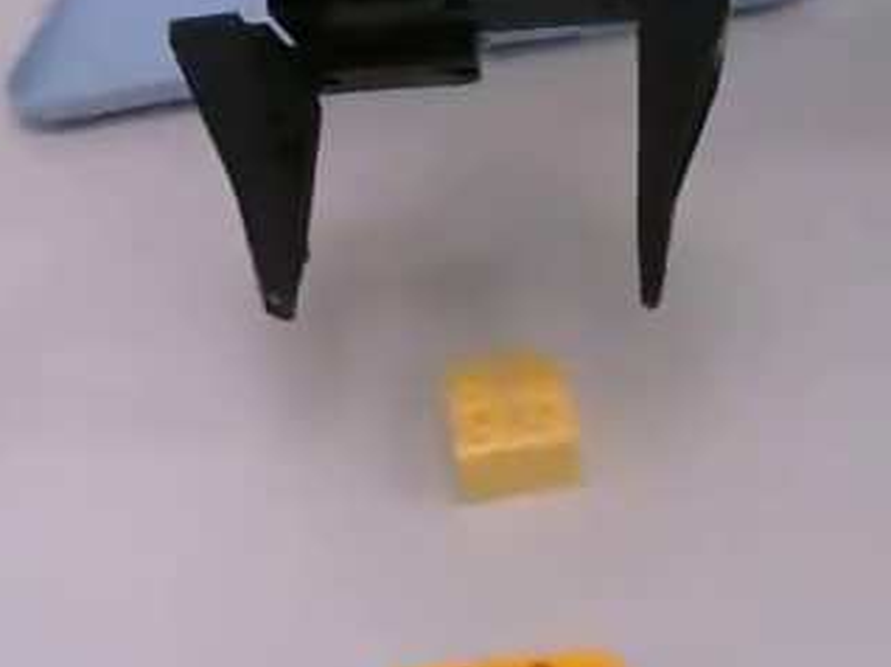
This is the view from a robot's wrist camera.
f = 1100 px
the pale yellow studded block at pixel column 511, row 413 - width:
33 millimetres.
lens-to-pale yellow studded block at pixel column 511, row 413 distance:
297 millimetres.
